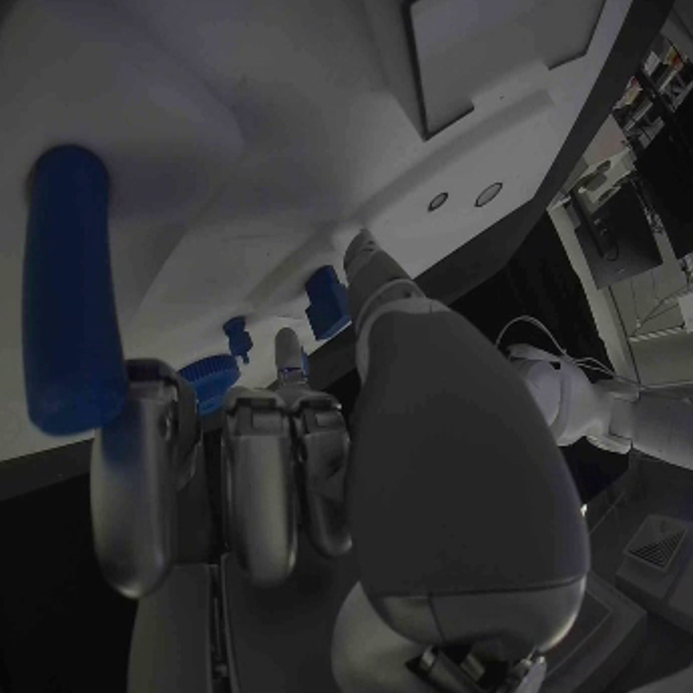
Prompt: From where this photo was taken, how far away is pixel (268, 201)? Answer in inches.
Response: The camera is 3.6 inches from pixel (268, 201).

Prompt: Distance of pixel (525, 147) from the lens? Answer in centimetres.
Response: I'd estimate 12.1 centimetres.

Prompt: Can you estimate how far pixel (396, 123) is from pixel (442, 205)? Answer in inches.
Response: ~2.8 inches

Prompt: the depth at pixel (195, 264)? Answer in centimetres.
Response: Depth: 9.5 centimetres.

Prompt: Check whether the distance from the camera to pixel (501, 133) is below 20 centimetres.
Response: Yes

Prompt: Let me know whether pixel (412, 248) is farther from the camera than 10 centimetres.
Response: Yes

